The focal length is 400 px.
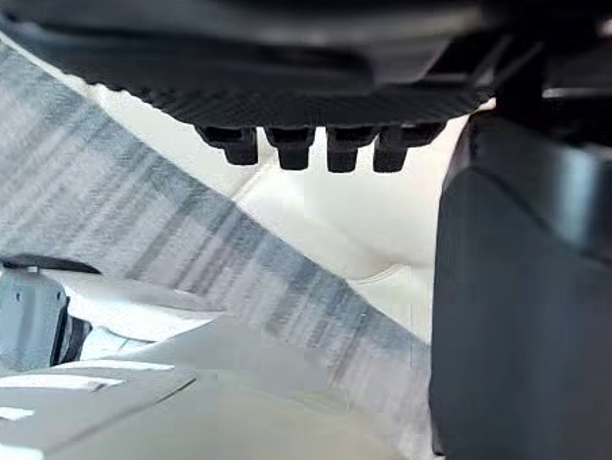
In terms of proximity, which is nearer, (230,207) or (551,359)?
(551,359)

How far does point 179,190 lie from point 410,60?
2.003ft

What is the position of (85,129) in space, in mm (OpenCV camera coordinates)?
(-321, -147, 595)

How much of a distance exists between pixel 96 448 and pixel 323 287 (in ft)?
1.927

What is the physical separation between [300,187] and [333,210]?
0.156 ft

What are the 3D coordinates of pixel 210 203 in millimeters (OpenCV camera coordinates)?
(-151, -41, 635)

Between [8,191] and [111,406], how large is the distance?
0.578m

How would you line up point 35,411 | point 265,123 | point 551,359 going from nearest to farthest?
point 551,359 → point 265,123 → point 35,411

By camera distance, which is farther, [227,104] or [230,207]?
[230,207]

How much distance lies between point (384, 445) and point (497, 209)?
0.243ft

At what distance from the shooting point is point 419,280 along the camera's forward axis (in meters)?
0.554

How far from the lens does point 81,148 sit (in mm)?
590

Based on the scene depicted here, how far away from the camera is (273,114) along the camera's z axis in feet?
0.226

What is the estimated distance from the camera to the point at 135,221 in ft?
1.962

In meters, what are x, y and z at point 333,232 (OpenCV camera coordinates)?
(0.033, 0.003, 0.494)

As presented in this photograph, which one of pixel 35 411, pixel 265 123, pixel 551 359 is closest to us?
pixel 551 359

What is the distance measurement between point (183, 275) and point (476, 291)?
59.0 centimetres

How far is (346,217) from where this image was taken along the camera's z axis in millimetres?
455

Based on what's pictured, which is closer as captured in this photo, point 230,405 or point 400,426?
point 230,405

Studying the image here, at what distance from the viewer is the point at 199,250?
0.618 meters

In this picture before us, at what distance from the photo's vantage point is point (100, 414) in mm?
102

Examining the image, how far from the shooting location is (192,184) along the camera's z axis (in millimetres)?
630

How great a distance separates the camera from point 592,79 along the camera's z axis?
4.7 centimetres
